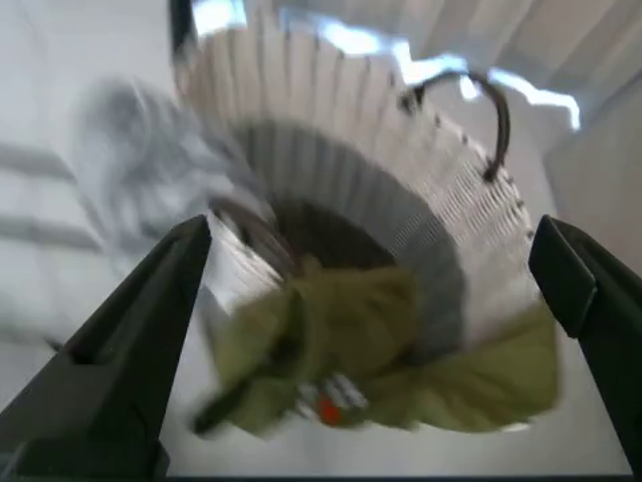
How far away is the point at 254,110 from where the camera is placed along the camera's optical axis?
0.64 metres

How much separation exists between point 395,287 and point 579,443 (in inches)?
30.17

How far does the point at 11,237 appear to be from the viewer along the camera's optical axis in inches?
31.72

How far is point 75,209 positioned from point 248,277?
2.087 feet

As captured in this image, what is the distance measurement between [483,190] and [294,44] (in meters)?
0.30

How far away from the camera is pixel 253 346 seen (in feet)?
1.08

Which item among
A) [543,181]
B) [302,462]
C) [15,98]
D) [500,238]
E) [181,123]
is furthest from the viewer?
[543,181]

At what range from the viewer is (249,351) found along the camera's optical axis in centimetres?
33.5

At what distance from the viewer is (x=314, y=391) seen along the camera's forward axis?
0.32m

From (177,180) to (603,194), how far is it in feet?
3.44

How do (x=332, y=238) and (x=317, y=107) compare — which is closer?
(x=317, y=107)

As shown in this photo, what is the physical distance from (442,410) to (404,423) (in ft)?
0.10

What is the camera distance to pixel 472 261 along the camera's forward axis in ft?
1.83

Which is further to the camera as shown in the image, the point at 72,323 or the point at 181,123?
the point at 72,323

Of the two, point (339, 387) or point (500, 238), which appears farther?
point (500, 238)

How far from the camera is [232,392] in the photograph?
1.217 ft

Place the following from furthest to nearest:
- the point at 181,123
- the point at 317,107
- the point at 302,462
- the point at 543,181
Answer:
the point at 543,181
the point at 302,462
the point at 317,107
the point at 181,123

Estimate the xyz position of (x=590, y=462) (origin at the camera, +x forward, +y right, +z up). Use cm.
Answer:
(81.2, 52.9, -43.4)

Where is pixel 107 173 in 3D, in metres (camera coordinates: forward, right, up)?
(0.337, -0.164, 0.052)

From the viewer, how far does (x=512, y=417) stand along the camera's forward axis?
35.4 cm

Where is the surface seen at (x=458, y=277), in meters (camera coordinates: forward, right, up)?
(0.595, 0.192, -0.051)

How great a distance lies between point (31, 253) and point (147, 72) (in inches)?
19.97

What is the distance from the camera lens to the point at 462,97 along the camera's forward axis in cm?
125.4
